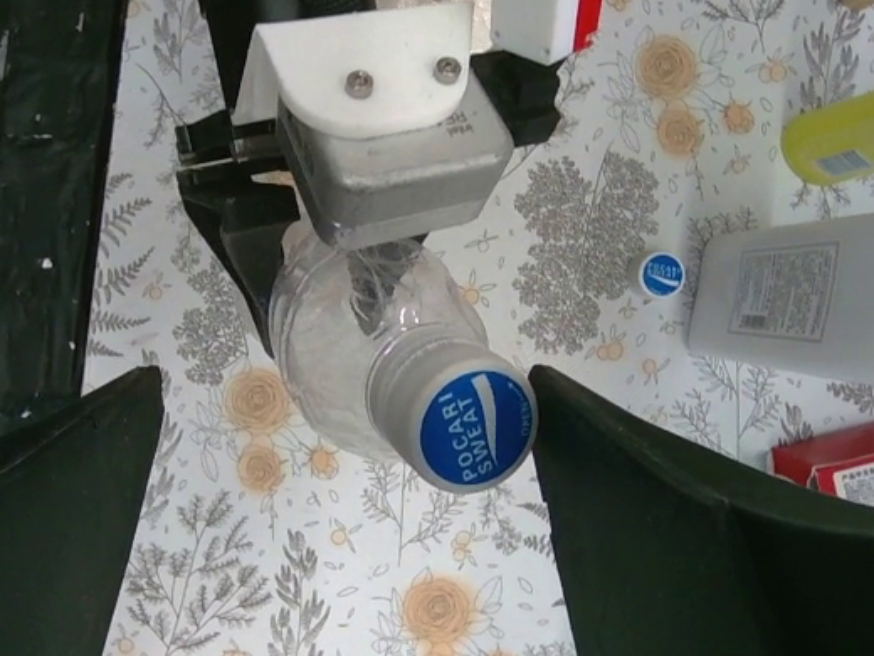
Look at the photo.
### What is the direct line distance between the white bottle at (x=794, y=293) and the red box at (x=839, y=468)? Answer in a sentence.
As the crow flies, the white bottle at (x=794, y=293) to the red box at (x=839, y=468) is 13.1 centimeters.

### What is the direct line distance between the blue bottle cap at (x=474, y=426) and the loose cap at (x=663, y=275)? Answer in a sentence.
As the crow flies, the blue bottle cap at (x=474, y=426) to the loose cap at (x=663, y=275) is 31.2 centimeters.

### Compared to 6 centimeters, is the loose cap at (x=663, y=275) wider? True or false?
false

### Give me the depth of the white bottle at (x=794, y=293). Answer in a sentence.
The depth of the white bottle at (x=794, y=293) is 31.9 centimeters.

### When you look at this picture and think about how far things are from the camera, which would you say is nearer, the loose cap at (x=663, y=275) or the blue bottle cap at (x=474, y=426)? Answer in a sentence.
Of the blue bottle cap at (x=474, y=426) and the loose cap at (x=663, y=275), the one nearer the lens is the blue bottle cap.

